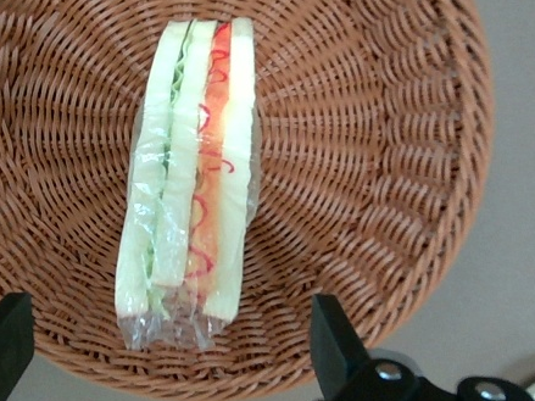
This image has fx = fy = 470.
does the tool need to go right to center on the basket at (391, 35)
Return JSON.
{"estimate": true}

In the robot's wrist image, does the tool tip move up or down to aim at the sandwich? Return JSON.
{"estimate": "up"}

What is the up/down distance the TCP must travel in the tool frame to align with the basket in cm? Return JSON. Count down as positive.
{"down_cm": -9.7}

